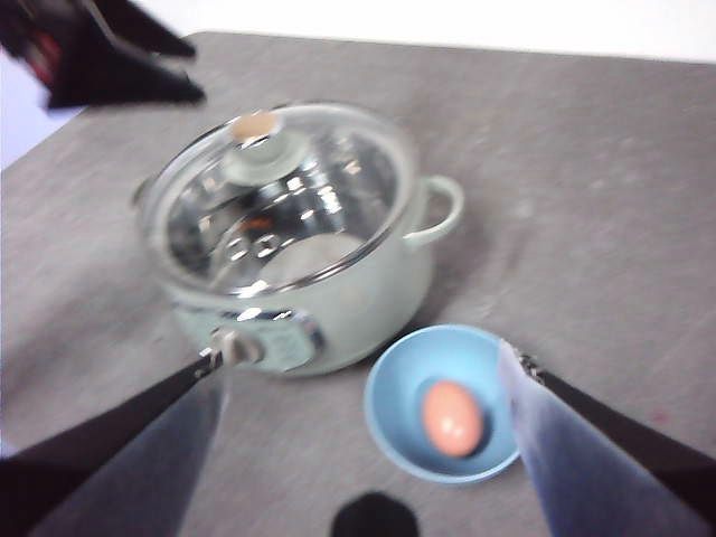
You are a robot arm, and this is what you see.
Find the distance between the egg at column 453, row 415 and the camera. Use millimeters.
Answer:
~369 millimetres
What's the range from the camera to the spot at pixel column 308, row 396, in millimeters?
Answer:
~440 millimetres
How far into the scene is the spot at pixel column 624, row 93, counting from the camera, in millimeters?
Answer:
~639 millimetres
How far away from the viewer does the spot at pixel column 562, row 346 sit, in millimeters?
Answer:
~432 millimetres
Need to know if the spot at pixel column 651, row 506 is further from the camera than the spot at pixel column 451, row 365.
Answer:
No
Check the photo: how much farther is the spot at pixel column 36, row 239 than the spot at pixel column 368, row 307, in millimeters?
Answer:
~266 millimetres
